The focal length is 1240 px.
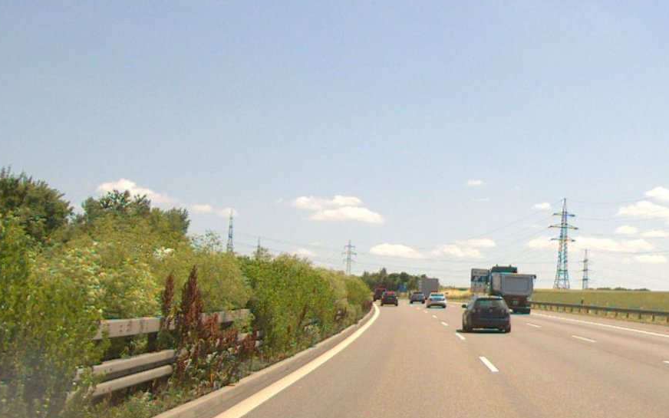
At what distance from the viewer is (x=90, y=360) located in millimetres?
13117

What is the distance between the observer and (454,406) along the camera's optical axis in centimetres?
1671

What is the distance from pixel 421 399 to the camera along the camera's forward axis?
17.7 meters

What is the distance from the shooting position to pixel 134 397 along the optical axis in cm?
1512

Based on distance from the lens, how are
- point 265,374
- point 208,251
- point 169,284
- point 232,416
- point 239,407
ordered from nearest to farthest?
point 232,416 → point 239,407 → point 169,284 → point 265,374 → point 208,251

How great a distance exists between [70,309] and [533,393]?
9.29 m

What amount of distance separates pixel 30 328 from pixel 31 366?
302mm

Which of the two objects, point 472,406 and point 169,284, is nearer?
point 472,406

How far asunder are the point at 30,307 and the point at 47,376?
81 cm

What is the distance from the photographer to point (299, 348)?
98.3 feet

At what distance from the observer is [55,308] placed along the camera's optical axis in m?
11.0

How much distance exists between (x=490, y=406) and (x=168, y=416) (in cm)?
484

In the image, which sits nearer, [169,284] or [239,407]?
[239,407]

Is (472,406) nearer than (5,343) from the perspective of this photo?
No

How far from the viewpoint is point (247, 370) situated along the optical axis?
21.4 m

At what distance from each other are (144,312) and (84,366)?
5.73m

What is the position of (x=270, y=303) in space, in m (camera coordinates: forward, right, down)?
(25.81, -1.31, 1.85)

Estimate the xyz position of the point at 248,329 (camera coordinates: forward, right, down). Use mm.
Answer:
(22752, -1546, 2084)

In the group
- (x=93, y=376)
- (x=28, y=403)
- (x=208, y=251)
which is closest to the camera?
(x=28, y=403)

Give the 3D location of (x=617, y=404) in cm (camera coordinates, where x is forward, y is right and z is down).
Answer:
(1687, 393, 260)

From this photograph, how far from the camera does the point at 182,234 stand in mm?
20564

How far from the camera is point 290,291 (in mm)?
29476

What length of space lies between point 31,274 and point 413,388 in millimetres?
10004
